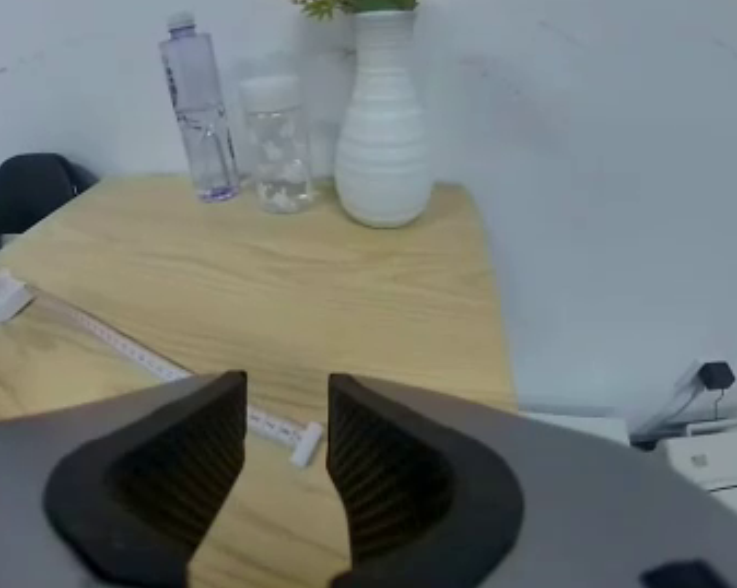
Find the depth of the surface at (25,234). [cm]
approximately 31.2 cm
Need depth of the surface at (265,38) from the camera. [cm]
approximately 30.2 cm
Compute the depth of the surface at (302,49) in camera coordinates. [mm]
approximately 311 mm
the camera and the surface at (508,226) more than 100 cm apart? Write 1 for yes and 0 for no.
0
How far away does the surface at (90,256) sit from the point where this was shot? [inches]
approximately 11.4 in
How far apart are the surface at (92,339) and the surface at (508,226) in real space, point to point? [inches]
approximately 19.2 in
